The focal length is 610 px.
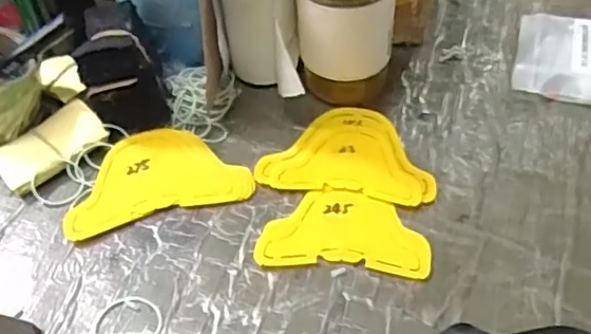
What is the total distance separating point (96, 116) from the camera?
535 mm

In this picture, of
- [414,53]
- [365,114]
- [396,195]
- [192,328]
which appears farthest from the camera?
[414,53]

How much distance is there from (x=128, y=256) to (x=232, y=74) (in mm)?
202

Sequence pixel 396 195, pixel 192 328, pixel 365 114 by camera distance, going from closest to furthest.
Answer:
pixel 192 328 → pixel 396 195 → pixel 365 114

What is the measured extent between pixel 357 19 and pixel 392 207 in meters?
0.153

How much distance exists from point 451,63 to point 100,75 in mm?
321

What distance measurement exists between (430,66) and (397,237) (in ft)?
0.655

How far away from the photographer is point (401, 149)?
0.511 m

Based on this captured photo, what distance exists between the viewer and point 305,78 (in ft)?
1.874

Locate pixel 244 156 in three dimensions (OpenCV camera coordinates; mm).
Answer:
(-44, -9, 520)

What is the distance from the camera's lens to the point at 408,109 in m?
0.546

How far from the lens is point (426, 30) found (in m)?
0.616

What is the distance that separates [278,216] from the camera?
0.482 m

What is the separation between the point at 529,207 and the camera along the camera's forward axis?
47.3 cm

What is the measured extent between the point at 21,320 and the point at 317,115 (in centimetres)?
28.8

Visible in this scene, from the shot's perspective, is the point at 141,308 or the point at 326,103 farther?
the point at 326,103

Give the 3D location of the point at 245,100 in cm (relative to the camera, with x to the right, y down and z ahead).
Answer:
(-4.6, -6.1, 56.3)

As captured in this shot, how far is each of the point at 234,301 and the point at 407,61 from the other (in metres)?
0.295

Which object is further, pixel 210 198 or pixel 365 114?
pixel 365 114

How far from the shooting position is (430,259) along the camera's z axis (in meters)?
0.446

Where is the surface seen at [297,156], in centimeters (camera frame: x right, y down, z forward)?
(0.1, -0.8, 51.4)

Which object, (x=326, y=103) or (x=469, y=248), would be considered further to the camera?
(x=326, y=103)

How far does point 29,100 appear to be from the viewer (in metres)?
0.527
